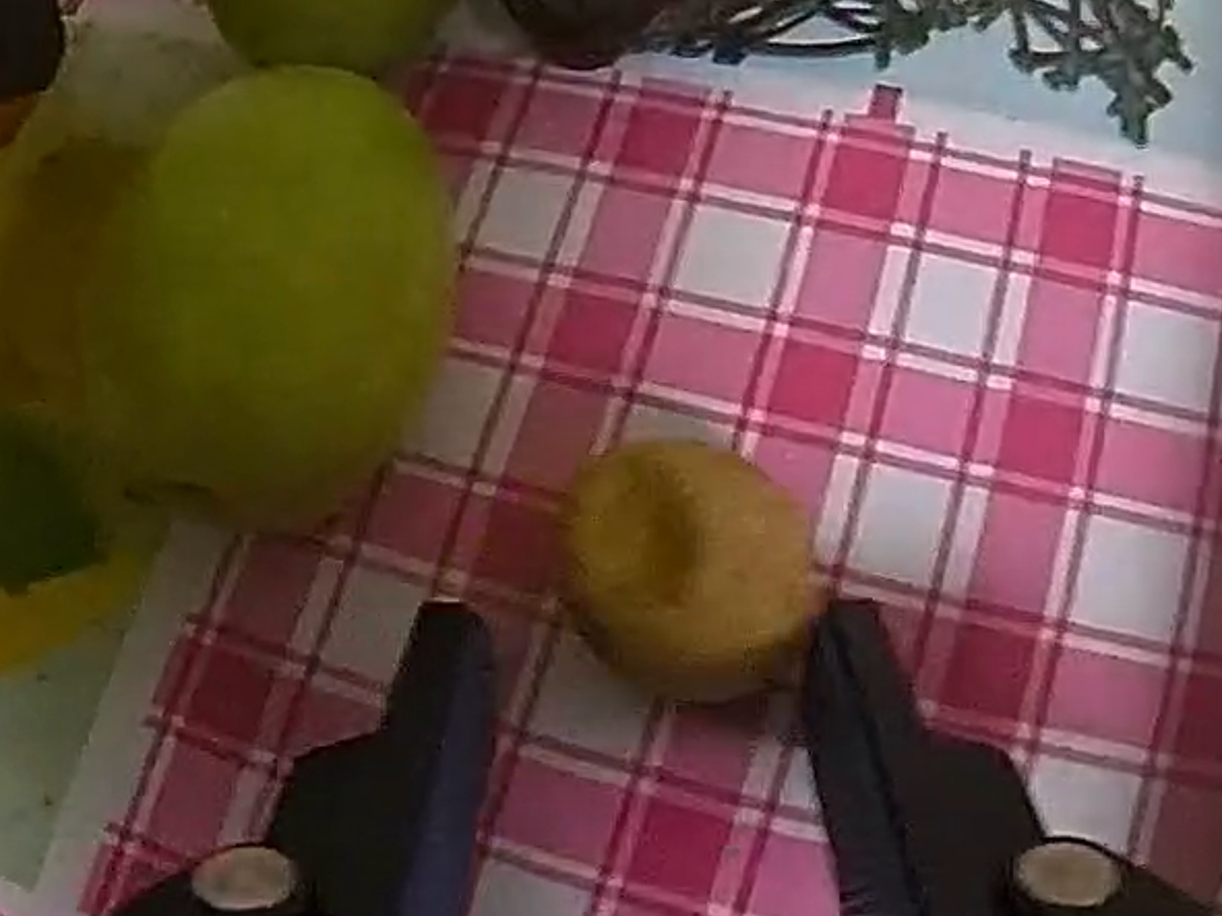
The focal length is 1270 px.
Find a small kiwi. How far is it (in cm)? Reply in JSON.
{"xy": [685, 571], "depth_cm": 10.7}
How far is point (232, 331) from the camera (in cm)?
11.1
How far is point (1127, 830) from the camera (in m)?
0.111
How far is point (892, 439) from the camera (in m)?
0.131
